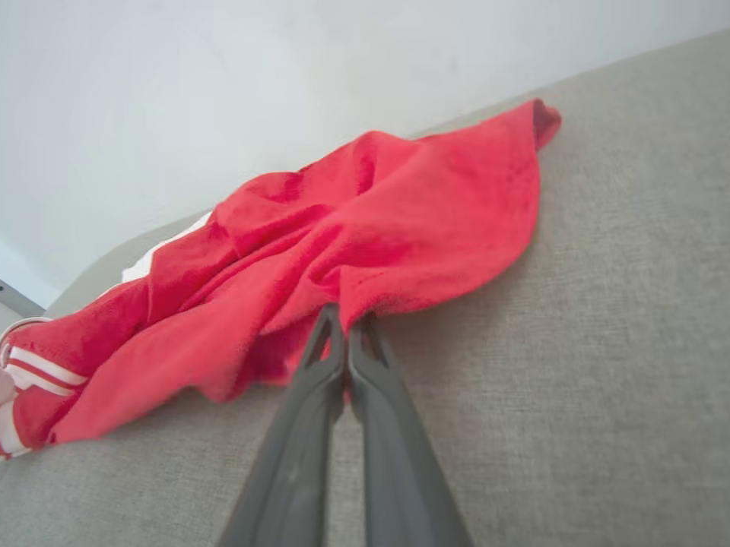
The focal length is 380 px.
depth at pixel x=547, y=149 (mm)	226
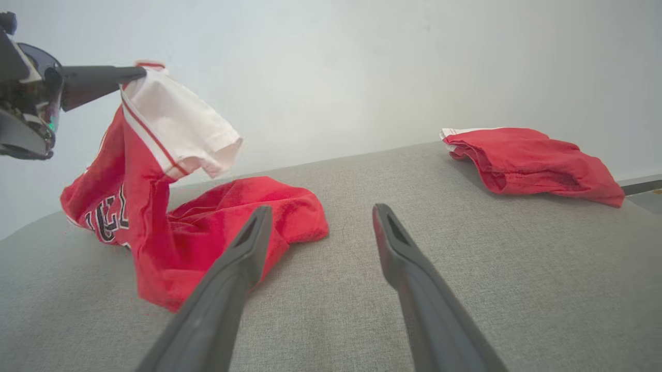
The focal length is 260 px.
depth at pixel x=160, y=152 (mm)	208
